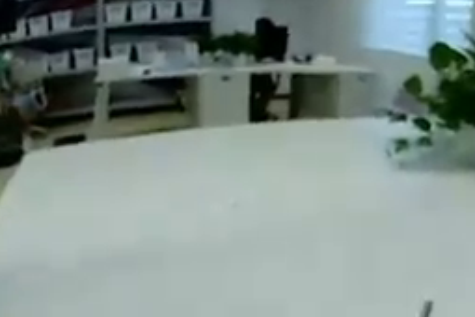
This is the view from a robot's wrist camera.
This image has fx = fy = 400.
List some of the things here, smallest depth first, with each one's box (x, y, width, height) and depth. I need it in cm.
- white cabinet: [192, 73, 58, 54]; 303.8 cm
- white storage bin: [104, 2, 25, 24]; 450.0 cm
- white storage bin: [73, 48, 22, 23]; 457.2 cm
- white storage bin: [136, 41, 22, 24]; 486.5 cm

